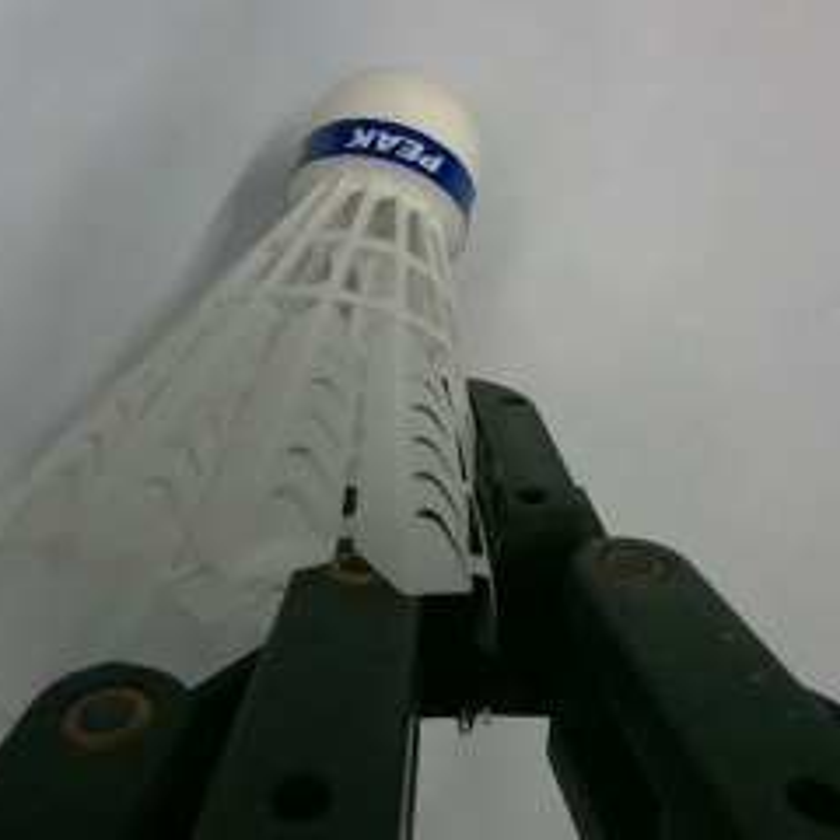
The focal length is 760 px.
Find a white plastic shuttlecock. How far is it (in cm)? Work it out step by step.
Position in the image: (274, 442)
Opposite edges: (206, 299), (470, 507)
Size in pixels = sqrt((470 - 206)^2 + (507 - 299)^2) = 336 px
Actual size ≈ 4.0 cm
Distance = focal length * actual size / size in pixels = 760 * 4.0 / 336 = 9.0 cm
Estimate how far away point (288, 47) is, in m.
0.130
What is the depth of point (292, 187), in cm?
9.4
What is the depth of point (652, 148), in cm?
13.6
